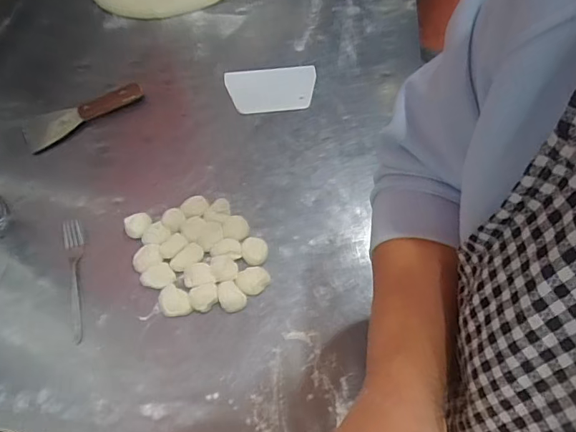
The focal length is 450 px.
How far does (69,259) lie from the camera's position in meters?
0.580

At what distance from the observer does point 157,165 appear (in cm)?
66.1

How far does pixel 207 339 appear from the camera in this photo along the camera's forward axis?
528 mm

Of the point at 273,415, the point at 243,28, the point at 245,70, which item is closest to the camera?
the point at 273,415

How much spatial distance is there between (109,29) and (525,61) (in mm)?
832

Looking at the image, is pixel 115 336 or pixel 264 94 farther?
pixel 264 94

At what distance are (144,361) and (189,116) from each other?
38.1 cm

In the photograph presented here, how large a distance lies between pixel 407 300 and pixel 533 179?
11.2 centimetres

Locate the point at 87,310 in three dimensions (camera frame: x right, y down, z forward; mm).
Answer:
(-239, 112, 542)

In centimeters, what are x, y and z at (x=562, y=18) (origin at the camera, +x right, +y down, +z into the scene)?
(11.5, -8.3, 19.0)

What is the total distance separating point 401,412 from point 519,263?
101 mm

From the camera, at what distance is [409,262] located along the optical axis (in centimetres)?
30.4

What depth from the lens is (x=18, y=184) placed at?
24.26 inches

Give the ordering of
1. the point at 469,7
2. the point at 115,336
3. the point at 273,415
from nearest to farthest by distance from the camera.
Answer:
the point at 469,7 → the point at 273,415 → the point at 115,336

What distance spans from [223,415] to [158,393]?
76mm

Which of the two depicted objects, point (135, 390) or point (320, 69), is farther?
point (320, 69)

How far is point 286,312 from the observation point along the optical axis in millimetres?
540

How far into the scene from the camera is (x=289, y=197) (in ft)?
2.074

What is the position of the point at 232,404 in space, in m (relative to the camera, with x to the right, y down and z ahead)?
(-0.059, 0.202, 0.485)

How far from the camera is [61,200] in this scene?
619 millimetres

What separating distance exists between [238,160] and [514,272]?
1.639 ft

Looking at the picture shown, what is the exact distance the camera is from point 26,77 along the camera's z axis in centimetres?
75.8

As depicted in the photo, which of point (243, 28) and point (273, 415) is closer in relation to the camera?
point (273, 415)
